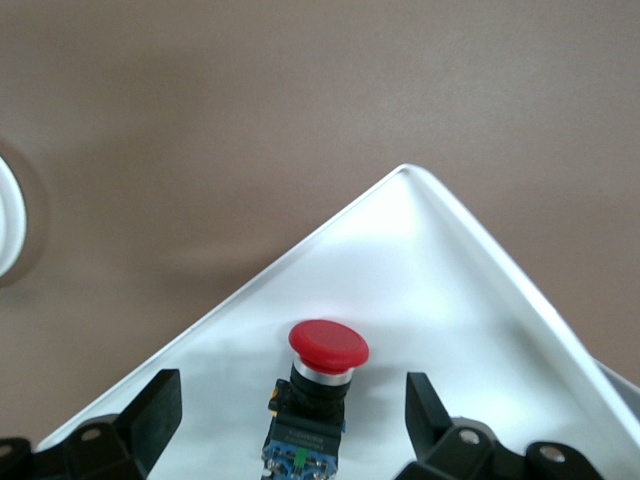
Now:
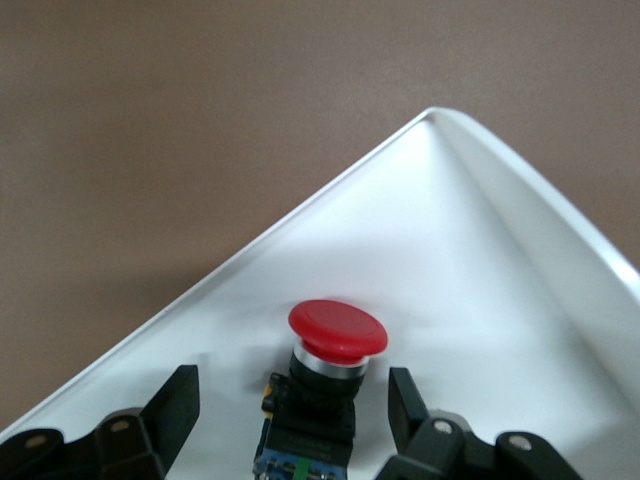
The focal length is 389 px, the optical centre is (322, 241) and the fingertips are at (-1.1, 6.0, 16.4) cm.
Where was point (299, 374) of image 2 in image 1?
[297, 382]
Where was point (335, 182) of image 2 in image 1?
[328, 224]
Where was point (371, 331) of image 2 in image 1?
[355, 347]
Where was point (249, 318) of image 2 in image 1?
[260, 332]
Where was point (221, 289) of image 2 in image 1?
[236, 310]
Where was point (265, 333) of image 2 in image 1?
[272, 346]
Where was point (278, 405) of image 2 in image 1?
[281, 405]
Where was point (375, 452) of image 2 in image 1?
[362, 444]
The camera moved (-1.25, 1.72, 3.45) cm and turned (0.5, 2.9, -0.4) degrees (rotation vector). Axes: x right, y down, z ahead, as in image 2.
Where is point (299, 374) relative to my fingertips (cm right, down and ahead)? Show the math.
Match in image 1: (297, 382)
Lens distortion: small
Corrected for the turn = (297, 382) rotated by (-0.5, -2.9, 0.4) degrees = (276, 386)
Disparity in x = 276 − 299 = -23 px
Pixels from centre = 276 − 322 = -46 px
Depth = (focal length × move right − pixels from centre × move ahead) ÷ disparity = (389 × (-1.25) − (-46) × 3.45) ÷ (-23) = (-486.25 − (-158.7)) ÷ (-23) = -327.55 ÷ (-23) = 14.2 cm
Right of the camera = (x − centre x) × depth ÷ focal length = (299 − 322) × 14.2 ÷ 389 = -0.8 cm
Down from the camera = (y − centre y) × depth ÷ focal length = (374 − 241) × 14.2 ÷ 389 = 4.9 cm
From the fingertips = (right, down, depth) − fingertips = (-0.8, 4.9, 14.2) − (-1.1, 6.0, 16.4) = (0.3, -1.1, -2.2) cm
Would closing now pinch that exact spot? maybe
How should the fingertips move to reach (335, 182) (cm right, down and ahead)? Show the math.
Match in image 1: (328, 224)
Lens distortion: small
Corrected for the turn = (328, 224) rotated by (-0.5, -2.9, 0.4) degrees = (308, 227)
Disparity in y = 227 − 182 = 45 px
Pixels from centre = 227 − 241 = -14 px
Depth = (focal length × move down − pixels from centre × move ahead) ÷ disparity = (389 × 1.72 − (-14) × 3.45) ÷ 45 = (669.08 − (-48.3)) ÷ 45 = 717.38 ÷ 45 = 15.9 cm
Right of the camera = (x − centre x) × depth ÷ focal length = (335 − 322) × 15.9 ÷ 389 = 0.5 cm
Down from the camera = (y − centre y) × depth ÷ focal length = (182 − 241) × 15.9 ÷ 389 = -2.4 cm
From the fingertips = (right, down, depth) − fingertips = (0.5, -2.4, 15.9) − (-1.1, 6.0, 16.4) = (1.6, -8.4, -0.5) cm
Would closing now pinch that exact spot? no
